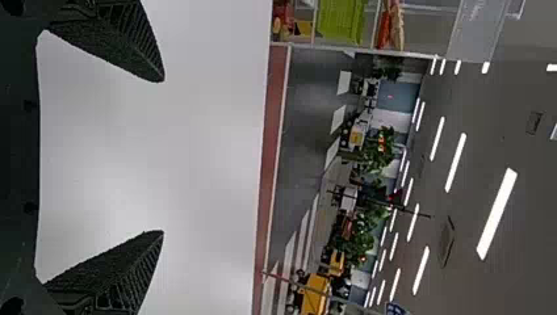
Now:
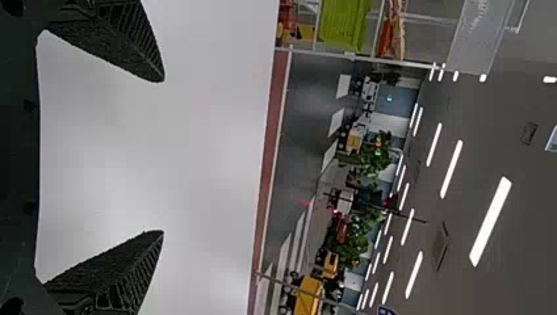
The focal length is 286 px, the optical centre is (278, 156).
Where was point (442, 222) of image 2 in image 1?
[447, 216]
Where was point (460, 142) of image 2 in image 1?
[464, 135]
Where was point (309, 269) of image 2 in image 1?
[315, 267]
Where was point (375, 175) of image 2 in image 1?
[378, 171]
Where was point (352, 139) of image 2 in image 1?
[355, 136]
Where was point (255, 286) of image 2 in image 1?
[261, 285]
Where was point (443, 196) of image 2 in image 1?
[448, 189]
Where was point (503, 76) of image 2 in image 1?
[505, 67]
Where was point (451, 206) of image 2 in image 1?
[456, 200]
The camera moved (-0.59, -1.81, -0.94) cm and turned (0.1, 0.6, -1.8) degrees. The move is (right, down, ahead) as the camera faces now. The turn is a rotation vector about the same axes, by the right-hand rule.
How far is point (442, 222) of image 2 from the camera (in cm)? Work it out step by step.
Same point in image 1: (447, 216)
Lens distortion: small
Corrected for the turn = (447, 216) rotated by (-0.1, -0.6, 1.8) degrees = (441, 221)
Parallax in x = 441 − 442 = -1 px, too small to triangulate
Depth ≈ 553.5 cm
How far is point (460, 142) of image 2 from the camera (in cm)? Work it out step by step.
Same point in image 1: (464, 135)
Lens distortion: small
Corrected for the turn = (464, 135) rotated by (-0.1, -0.6, 1.8) degrees = (460, 141)
Parallax in y = 141 − 142 = -1 px, too small to triangulate
Depth ≈ 565.4 cm
